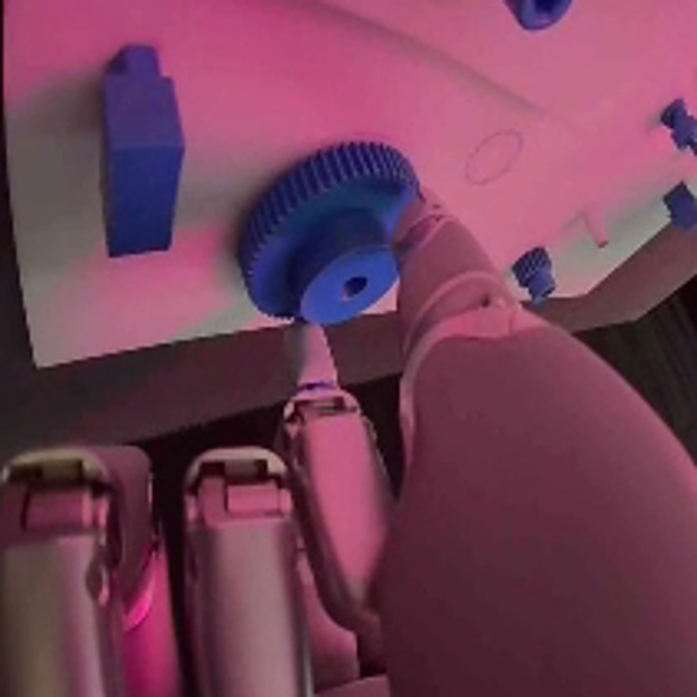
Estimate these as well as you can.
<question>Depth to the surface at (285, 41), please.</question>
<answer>3.5in.</answer>
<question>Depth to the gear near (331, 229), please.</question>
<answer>5.0in.</answer>
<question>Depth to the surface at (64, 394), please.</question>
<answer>6.1in.</answer>
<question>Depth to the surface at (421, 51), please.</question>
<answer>4.0in.</answer>
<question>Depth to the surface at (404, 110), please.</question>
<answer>4.7in.</answer>
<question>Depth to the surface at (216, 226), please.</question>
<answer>4.9in.</answer>
